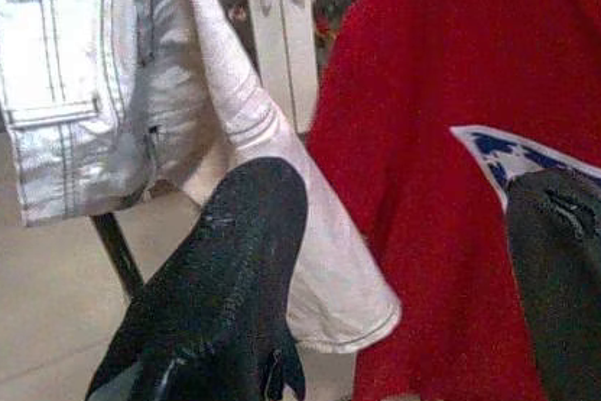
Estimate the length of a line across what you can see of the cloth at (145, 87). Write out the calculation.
Physical size ≈ 14.9 cm
Opposite edges: (16, 163), (235, 35)
Apparent size = √((235 − 16)² + (163 − 35)²) = 254 px
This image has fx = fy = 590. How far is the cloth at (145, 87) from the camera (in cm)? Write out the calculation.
Distance = focal length × physical size ÷ apparent size = 590 × 14.9 ÷ 254 = 34.6 cm
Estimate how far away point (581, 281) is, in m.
0.071
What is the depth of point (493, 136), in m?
0.385
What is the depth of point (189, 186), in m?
0.461
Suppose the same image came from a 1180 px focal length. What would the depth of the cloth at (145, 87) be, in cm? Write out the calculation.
Distance = focal length × physical size ÷ apparent size = 1180 × 14.9 ÷ 254 = 69.2 cm
